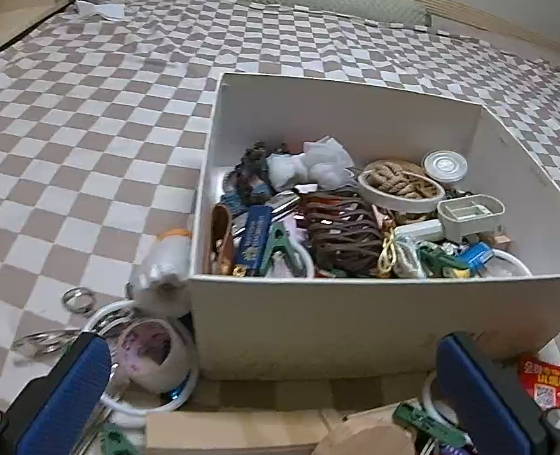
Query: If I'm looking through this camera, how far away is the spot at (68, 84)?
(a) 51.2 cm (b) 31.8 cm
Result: a
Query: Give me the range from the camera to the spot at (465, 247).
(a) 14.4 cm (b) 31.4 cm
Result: b
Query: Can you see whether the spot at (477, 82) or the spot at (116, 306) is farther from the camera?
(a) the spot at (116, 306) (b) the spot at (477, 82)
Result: b
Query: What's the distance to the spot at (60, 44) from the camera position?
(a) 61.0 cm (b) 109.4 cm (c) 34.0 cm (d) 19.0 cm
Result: a
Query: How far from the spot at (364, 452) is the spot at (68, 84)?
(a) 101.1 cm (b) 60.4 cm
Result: b
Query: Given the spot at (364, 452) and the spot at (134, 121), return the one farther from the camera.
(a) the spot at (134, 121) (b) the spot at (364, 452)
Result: a
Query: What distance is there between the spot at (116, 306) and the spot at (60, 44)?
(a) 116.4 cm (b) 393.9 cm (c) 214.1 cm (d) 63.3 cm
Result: d
